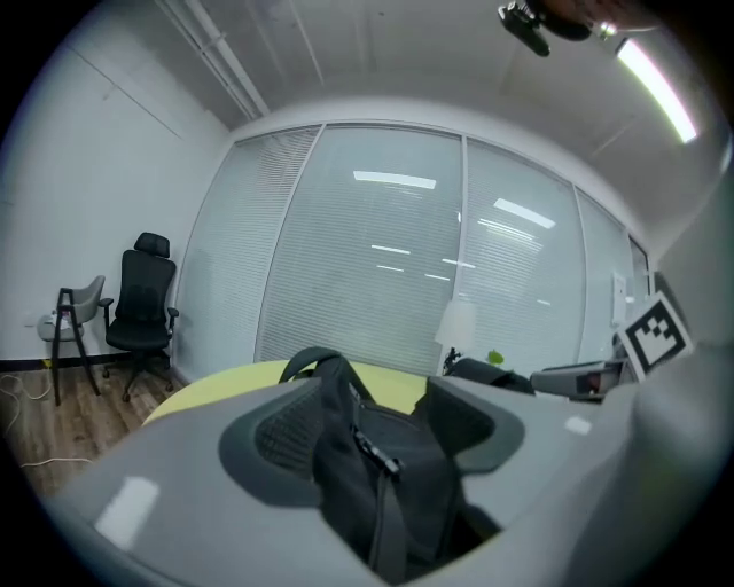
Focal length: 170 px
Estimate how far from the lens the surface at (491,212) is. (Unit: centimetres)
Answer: 91.3 centimetres.
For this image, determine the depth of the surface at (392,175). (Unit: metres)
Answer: 0.996 metres.
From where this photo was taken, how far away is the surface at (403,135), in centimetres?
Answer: 103.2 centimetres.
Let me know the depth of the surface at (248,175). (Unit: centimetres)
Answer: 113.4 centimetres.
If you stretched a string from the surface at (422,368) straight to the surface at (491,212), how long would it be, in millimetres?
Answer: 1044 millimetres.
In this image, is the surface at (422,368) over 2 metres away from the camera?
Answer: No.
